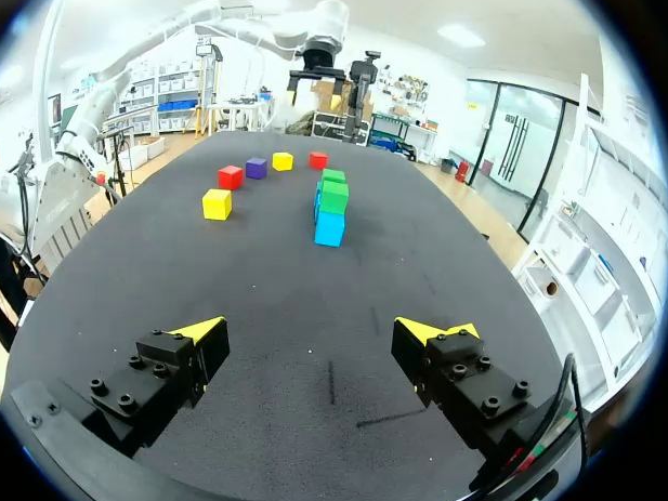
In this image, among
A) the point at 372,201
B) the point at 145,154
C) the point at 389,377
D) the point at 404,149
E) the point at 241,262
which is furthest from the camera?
the point at 404,149

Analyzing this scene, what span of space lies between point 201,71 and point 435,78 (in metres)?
4.567

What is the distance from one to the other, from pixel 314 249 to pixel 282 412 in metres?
0.178

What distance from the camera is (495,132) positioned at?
3148 mm

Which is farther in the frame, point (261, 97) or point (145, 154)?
point (261, 97)

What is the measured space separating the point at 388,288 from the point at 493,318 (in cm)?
14.9

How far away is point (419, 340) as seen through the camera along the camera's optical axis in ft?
0.257

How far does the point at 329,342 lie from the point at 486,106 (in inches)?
204.91

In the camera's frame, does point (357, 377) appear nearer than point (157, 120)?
Yes

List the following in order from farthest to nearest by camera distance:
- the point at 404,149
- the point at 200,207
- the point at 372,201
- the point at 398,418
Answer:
the point at 404,149 > the point at 372,201 > the point at 200,207 > the point at 398,418

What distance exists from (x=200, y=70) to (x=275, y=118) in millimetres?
1809

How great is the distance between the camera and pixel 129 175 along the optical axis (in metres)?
1.783

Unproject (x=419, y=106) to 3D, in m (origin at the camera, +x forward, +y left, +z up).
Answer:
(3.822, -1.831, 2.944)

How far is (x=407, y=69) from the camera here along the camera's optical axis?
329.9 centimetres

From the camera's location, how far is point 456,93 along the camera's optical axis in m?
3.567

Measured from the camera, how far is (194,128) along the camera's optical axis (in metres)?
3.389

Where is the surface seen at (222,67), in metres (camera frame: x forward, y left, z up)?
(2.868, 2.028, 3.430)

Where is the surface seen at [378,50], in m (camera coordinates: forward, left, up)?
(3.035, -0.934, 3.771)

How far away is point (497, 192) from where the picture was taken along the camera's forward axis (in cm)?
331.5

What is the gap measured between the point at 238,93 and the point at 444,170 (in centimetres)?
443.1

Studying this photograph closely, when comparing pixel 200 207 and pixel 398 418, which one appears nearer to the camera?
pixel 398 418

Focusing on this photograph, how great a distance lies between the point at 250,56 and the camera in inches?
111.26

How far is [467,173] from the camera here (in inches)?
158.62
